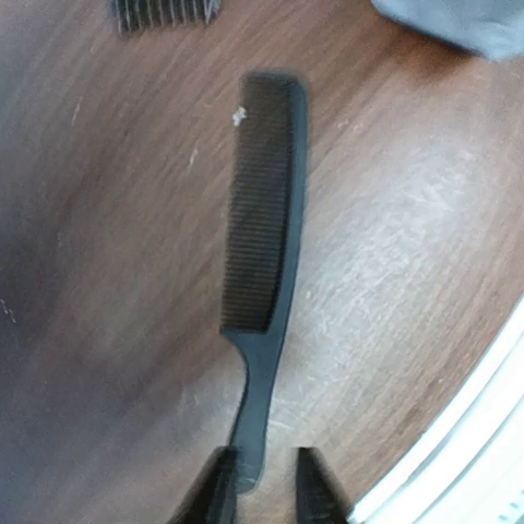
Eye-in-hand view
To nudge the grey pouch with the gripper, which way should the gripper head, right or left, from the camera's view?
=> right
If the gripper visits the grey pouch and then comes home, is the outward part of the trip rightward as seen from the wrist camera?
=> yes
